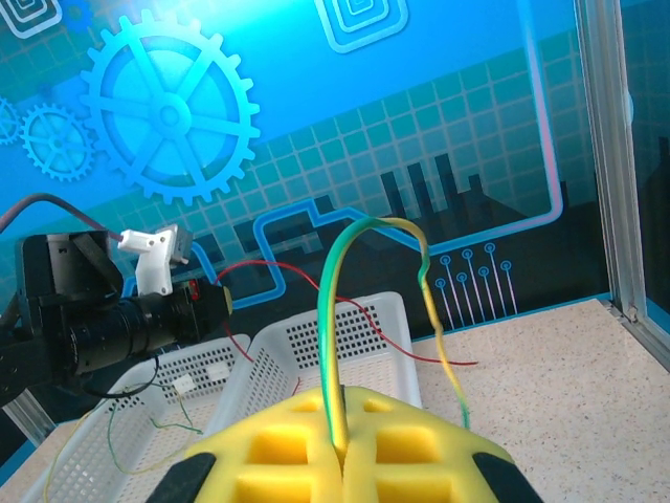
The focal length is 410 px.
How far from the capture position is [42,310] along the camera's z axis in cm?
32.6

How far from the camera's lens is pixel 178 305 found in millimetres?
420

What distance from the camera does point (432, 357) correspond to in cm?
66.4

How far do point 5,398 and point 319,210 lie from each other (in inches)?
18.34

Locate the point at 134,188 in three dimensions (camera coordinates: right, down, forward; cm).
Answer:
(-34.1, -11.4, 68.8)

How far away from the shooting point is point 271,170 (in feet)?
2.146

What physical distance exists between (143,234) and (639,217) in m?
0.661

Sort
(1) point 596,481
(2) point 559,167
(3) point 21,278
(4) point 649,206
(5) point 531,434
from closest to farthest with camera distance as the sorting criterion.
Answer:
(3) point 21,278
(1) point 596,481
(5) point 531,434
(4) point 649,206
(2) point 559,167

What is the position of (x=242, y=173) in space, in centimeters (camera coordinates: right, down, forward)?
(-15.2, -13.3, 66.1)

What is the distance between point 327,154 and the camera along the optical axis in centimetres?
63.5

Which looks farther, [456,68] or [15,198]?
[15,198]

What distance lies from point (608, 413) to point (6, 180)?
3.189 ft

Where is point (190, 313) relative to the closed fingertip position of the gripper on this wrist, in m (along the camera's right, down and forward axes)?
(-0.152, 0.025, 0.327)

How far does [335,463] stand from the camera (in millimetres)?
61

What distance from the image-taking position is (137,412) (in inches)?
28.71

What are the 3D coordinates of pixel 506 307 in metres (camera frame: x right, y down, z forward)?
(0.292, 0.089, 0.704)

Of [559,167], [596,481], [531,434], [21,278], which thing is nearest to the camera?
[21,278]

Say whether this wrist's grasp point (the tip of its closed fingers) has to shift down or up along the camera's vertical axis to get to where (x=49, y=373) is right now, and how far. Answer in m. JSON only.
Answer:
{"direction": "down", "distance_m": 0.060}

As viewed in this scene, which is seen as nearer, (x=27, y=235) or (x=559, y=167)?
(x=559, y=167)

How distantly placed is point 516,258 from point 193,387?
2.031ft

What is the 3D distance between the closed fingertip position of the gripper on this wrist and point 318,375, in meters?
0.646

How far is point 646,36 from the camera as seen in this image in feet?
1.509

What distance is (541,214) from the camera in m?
0.636

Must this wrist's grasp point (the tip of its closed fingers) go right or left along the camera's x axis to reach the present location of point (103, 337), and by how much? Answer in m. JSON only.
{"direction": "left", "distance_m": 0.204}

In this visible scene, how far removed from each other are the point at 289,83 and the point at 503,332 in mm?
511

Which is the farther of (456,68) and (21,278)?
(456,68)

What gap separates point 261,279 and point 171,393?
0.286 meters
